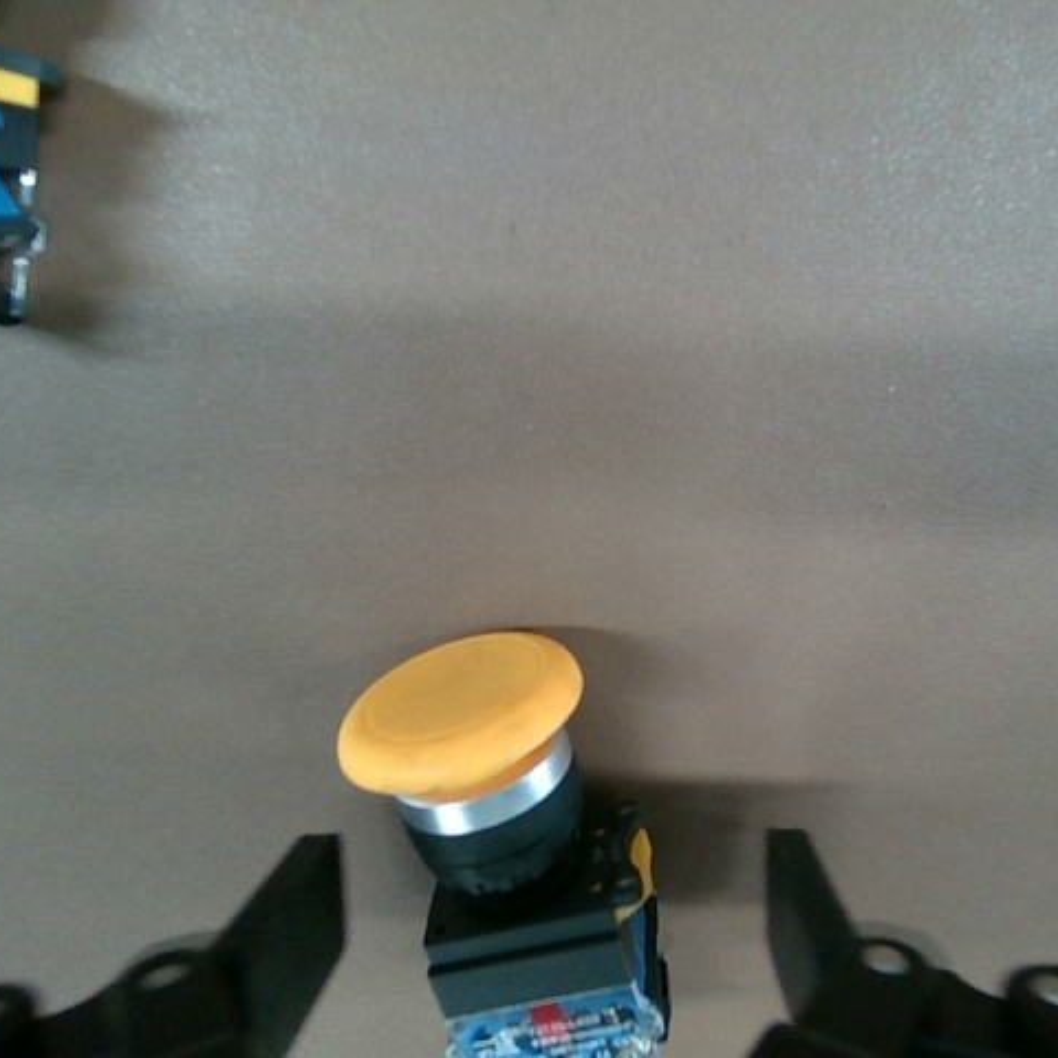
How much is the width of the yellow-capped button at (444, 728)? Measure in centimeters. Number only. 3.9
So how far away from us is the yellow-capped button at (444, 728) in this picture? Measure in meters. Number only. 0.129
